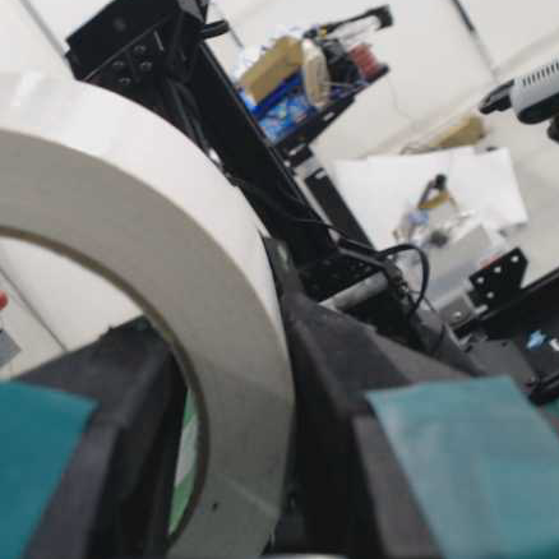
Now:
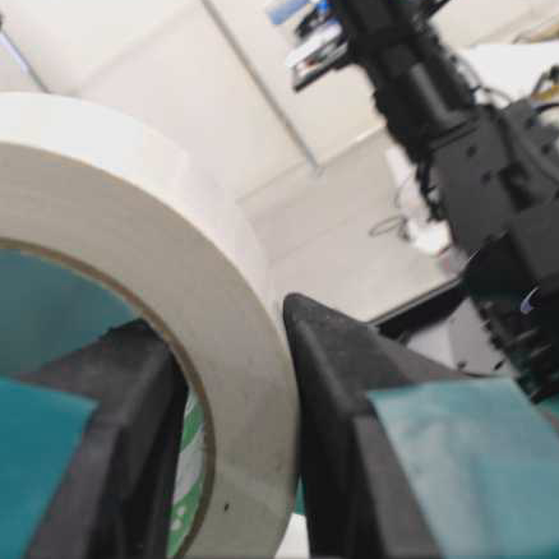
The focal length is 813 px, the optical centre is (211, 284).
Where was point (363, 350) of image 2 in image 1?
on the gripper
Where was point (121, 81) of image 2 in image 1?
hidden
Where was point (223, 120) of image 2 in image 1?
hidden
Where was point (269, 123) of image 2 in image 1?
hidden
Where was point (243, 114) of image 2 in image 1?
hidden
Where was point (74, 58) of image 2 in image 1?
out of view
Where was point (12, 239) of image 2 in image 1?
moved
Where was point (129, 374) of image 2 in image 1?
on the gripper
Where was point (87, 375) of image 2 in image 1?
on the gripper
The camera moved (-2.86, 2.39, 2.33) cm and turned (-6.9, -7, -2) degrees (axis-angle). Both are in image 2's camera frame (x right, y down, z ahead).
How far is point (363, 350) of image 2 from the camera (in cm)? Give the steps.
In image 1: it moves with the camera, so can't triangulate
Estimated depth ≈ 11.1 cm
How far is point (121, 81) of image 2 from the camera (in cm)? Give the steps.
In image 1: hidden, so can't triangulate
Estimated depth ≈ 377.6 cm
